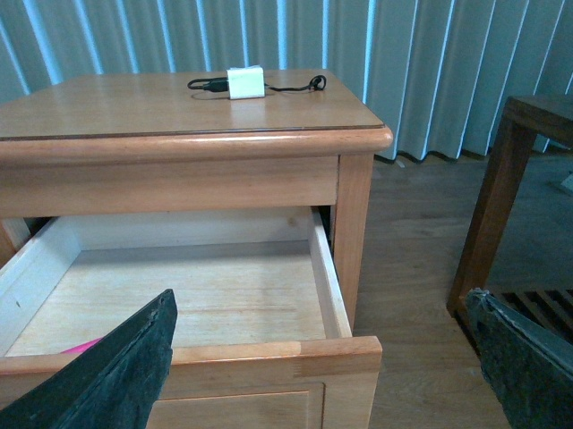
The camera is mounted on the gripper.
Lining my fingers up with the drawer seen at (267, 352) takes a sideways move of 2.1cm to the left.
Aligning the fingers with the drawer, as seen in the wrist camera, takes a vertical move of 12.5cm down.
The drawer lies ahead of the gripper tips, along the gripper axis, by 8.4cm.
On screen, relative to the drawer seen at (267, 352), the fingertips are higher.
